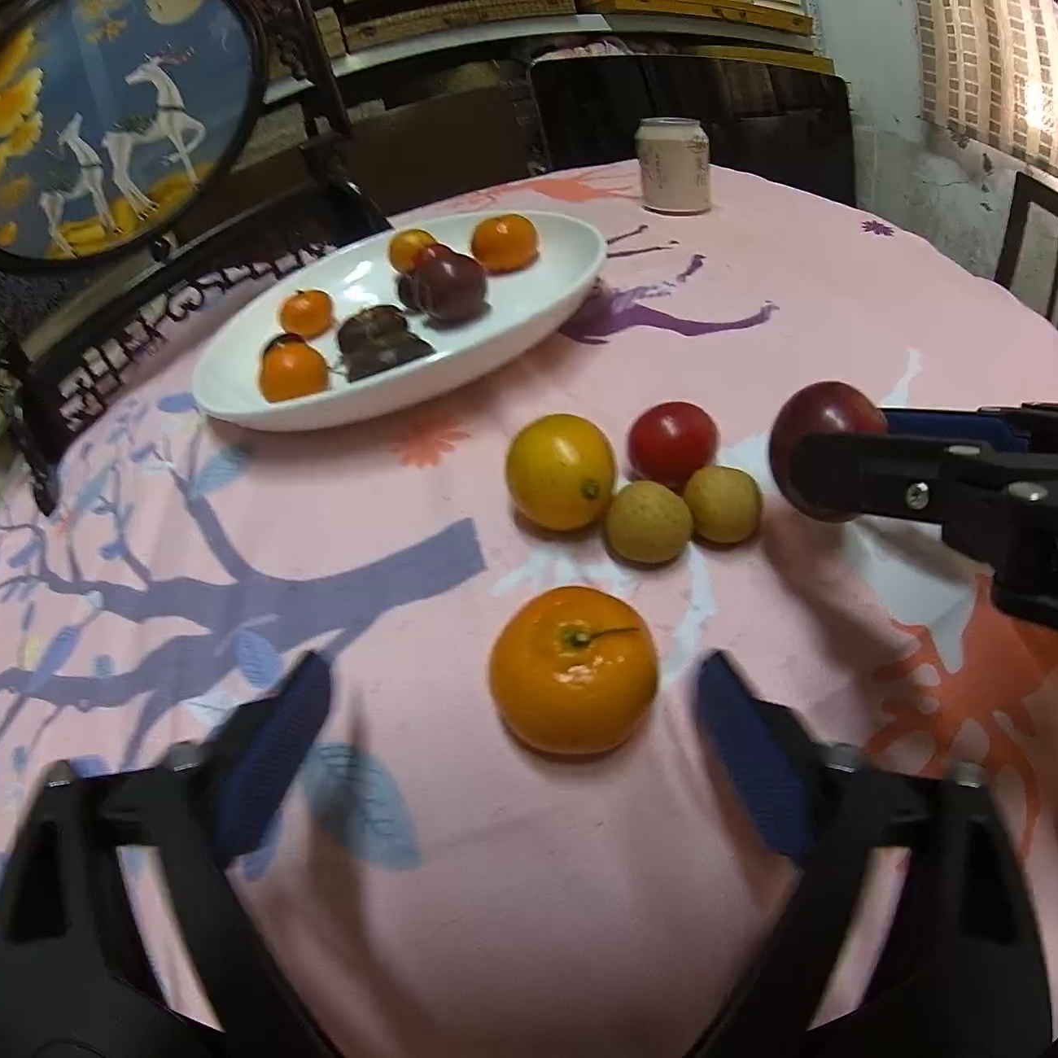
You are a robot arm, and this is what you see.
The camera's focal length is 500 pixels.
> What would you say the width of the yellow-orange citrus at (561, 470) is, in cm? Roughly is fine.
About 3 cm, judging by the image.
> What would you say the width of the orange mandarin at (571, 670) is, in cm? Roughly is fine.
About 4 cm, judging by the image.
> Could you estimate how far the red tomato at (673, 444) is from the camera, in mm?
It's roughly 155 mm from the lens.
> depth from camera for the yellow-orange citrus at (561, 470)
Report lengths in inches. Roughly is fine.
About 6 in from the camera.
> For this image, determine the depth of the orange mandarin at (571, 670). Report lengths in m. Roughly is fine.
That's 0.10 m.
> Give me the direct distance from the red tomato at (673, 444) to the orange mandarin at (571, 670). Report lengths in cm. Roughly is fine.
Somewhere around 9 cm.
